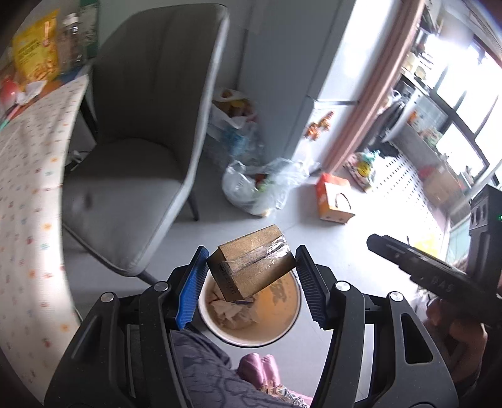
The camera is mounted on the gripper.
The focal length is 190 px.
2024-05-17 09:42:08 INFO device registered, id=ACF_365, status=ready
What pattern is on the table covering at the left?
It is pale with small, scattered orange and reddish marks.
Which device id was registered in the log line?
ACF_365
real length of the box located at <251, 266> (inches)? No need to be exact. Answer in JSON.
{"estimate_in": 2}
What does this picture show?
A black two-fingered gripper holds a small brown block above a round container in a cluttered room with a grey chair.
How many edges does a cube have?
A cube has 12 edges.
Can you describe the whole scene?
A black gripper holds a brown block over a round, light-coloured container on a grey floor. A grey chair and a table with a patterned cover are on the left, with plastic bags and an orange and white box further back. On the right, a hand is near a black device, and bright windows light the room.
Looking at this photo, what's the depth of the box located at <251, 266> (inches)? No need to be exact. Answer in JSON.
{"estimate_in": 4}
